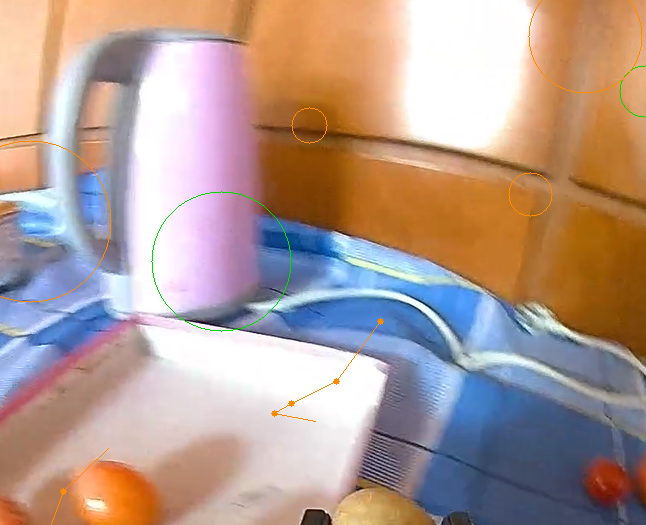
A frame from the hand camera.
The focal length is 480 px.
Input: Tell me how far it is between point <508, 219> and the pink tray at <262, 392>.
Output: 32.3 cm
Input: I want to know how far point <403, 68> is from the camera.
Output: 49.2 cm
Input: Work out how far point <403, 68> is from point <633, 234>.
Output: 29.7 cm
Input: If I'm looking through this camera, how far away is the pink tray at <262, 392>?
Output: 29.8 cm
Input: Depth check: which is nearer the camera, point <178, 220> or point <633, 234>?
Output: point <178, 220>
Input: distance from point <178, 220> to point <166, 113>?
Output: 8.5 cm
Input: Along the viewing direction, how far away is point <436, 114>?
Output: 48.9 cm
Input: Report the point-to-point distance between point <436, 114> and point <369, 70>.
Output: 8.9 cm
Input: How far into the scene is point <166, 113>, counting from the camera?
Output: 34.4 cm
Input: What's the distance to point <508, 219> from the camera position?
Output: 48.3 cm
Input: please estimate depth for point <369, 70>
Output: 50.6 cm
